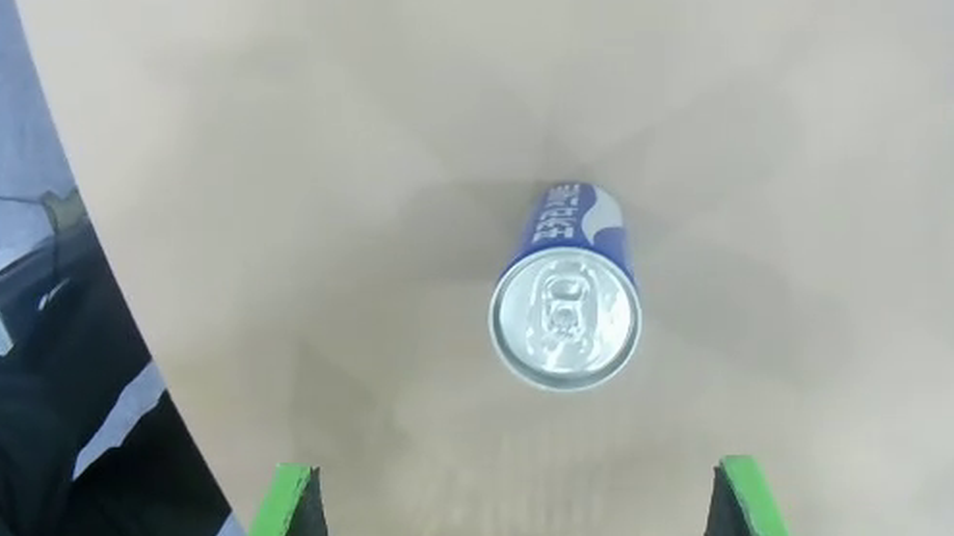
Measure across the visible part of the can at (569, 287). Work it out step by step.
Real size ≈ 4.9 cm
Edges: (513, 259), (641, 323)
Size in the image = √((641 - 513)² + (323 - 259)²) = 143 px
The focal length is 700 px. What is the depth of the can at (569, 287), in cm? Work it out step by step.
Depth = focal length × real size / size in the image = 700 × 4.9 / 143 = 24.0 cm
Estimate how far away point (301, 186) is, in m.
0.370
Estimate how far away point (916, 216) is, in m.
0.322
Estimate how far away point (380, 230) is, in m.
0.371
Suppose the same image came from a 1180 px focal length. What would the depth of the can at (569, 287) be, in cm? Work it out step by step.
Depth = focal length × real size / size in the image = 1180 × 4.9 / 143 = 40.4 cm
